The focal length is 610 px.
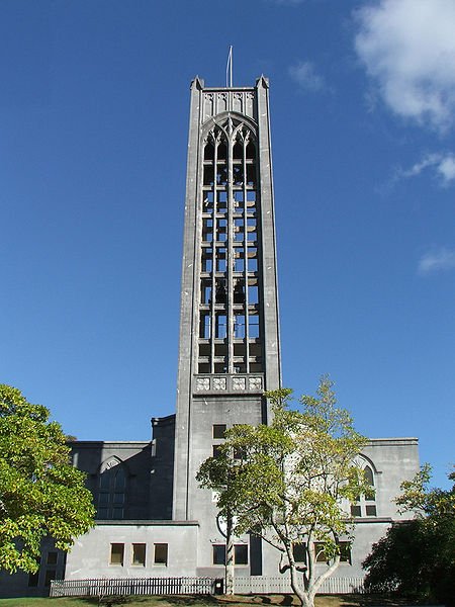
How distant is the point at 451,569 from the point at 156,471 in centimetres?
2637

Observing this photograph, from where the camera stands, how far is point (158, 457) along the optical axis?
173 feet

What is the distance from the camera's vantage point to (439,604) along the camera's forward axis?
32531 mm

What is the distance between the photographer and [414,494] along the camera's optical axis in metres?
35.6

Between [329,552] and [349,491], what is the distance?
11.7 ft

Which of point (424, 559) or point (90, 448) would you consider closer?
point (424, 559)

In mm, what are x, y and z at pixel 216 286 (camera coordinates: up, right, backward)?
(1454, -925, -53344)

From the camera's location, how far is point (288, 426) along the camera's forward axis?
35.1 m

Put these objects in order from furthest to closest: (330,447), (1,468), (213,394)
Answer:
(213,394), (330,447), (1,468)

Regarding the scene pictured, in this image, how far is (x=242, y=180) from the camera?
58.8 m

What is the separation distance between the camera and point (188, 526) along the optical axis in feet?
134

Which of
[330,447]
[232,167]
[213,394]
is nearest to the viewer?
[330,447]

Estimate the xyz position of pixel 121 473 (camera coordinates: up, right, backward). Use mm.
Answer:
(-15153, -9397, -54438)

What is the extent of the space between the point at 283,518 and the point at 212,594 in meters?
8.09

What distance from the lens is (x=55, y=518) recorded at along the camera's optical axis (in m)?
29.5

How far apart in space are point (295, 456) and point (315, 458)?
4.28 meters

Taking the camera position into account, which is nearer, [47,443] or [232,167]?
[47,443]

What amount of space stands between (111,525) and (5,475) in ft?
49.0

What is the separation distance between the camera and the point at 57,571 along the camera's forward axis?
135 feet

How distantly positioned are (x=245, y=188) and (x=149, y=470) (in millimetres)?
26788

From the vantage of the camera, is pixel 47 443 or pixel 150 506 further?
pixel 150 506

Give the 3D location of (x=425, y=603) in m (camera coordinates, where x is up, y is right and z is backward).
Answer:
(-16.39, 10.81, -33.47)

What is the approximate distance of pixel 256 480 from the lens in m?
32.2
